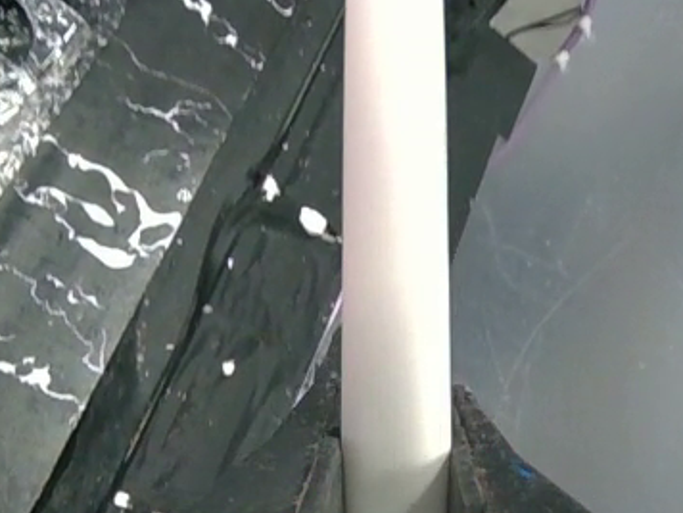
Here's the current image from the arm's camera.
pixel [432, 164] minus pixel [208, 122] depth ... -12.6 inches
